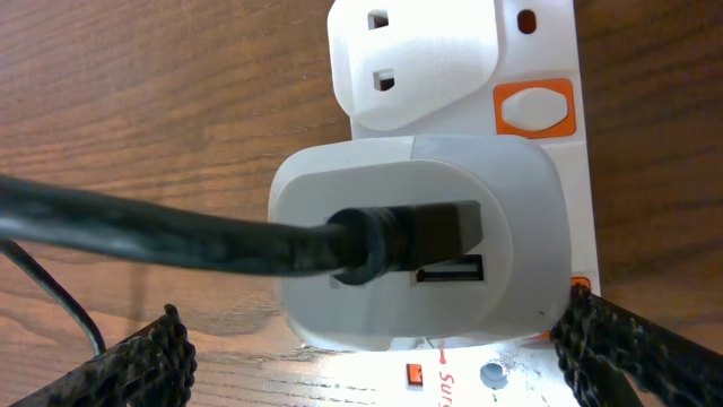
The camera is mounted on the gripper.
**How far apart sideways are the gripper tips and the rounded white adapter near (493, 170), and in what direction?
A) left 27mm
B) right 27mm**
B

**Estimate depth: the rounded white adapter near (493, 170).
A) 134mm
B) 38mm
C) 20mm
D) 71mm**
D

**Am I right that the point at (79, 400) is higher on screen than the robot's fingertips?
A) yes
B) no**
B

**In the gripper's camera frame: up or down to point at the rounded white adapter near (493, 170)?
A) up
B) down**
A

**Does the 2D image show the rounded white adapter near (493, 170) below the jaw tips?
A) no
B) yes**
A

